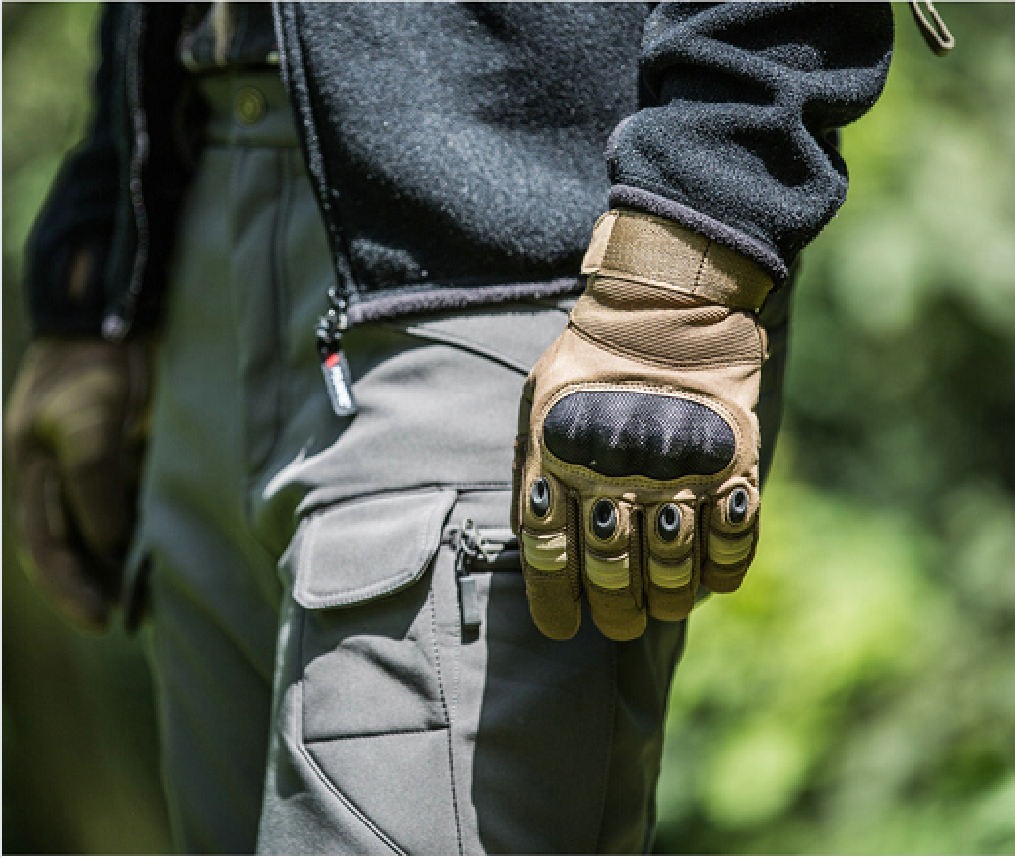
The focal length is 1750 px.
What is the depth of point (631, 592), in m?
0.768
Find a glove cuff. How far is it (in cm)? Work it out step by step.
Location: (673, 259)
Edges: (592, 233), (769, 290)
Size in the image = √((769 - 592)² + (290 - 233)²) = 186 px
Physical size ≈ 8.0 cm
Depth = focal length × physical size / size in the image = 1750 × 8.0 / 186 = 75.3 cm
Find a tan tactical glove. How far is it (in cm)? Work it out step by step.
Location: (643, 432)
Edges: (608, 634), (682, 227)
Size in the image = √((682 - 608)² + (634 - 227)²) = 414 px
Physical size ≈ 17.7 cm
Depth = focal length × physical size / size in the image = 1750 × 17.7 / 414 = 74.8 cm
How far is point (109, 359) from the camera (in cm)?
114.5
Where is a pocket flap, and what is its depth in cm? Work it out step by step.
Location: (369, 547)
Edges: (292, 588), (456, 500)
Size in the image = √((456 - 292)² + (588 - 500)²) = 186 px
Physical size ≈ 8.7 cm
Depth = focal length × physical size / size in the image = 1750 × 8.7 / 186 = 81.9 cm
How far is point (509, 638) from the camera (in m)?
0.805
